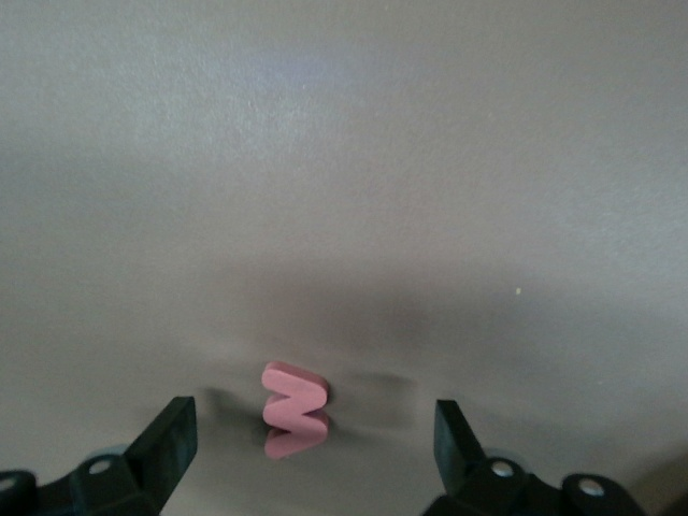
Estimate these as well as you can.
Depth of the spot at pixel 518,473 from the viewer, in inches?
4.1in
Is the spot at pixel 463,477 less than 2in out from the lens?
no
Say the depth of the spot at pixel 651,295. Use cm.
15.8cm
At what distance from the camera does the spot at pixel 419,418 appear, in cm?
16.4cm
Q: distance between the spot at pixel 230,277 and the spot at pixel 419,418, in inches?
3.6in
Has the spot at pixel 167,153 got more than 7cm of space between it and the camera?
yes
